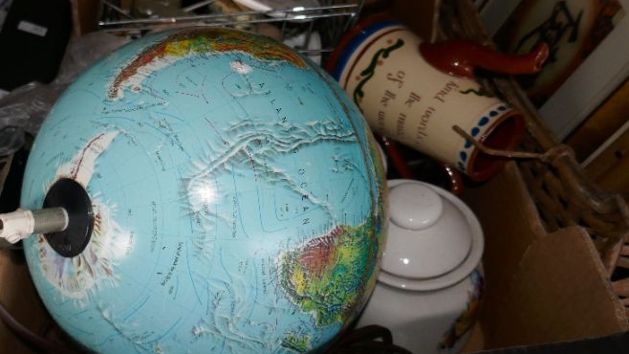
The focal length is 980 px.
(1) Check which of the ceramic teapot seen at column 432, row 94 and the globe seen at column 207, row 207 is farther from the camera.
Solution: The ceramic teapot.
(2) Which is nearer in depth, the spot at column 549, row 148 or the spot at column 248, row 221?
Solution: The spot at column 248, row 221.
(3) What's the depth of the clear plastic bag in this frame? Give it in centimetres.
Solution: About 95.0 cm.
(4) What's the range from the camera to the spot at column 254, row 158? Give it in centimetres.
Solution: About 71.3 cm.
